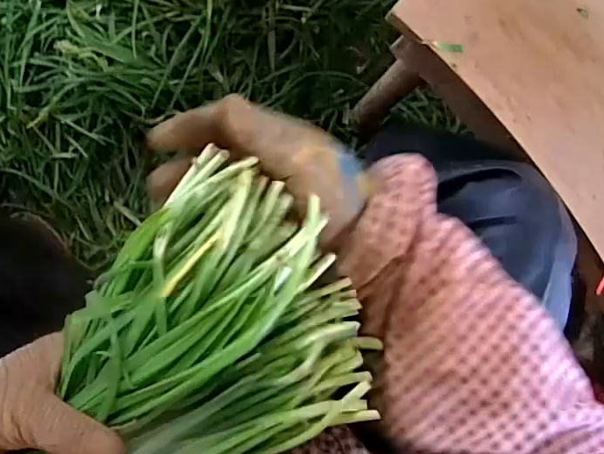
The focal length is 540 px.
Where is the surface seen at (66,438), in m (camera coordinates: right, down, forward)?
(-0.120, 0.112, 0.249)

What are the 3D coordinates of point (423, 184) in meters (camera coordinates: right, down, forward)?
(0.071, -0.025, 0.306)

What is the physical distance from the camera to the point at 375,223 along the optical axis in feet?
0.942

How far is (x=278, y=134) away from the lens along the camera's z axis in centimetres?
27.6

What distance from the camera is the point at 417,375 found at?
30.6 centimetres

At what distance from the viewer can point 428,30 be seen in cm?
39.9

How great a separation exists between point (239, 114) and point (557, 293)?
25.9cm

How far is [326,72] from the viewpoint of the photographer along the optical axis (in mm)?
761

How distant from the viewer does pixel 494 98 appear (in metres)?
0.408

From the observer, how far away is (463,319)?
290mm

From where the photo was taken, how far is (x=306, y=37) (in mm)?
735

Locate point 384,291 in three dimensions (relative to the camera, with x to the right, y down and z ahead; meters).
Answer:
(0.048, 0.034, 0.303)

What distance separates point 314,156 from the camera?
28.1 centimetres
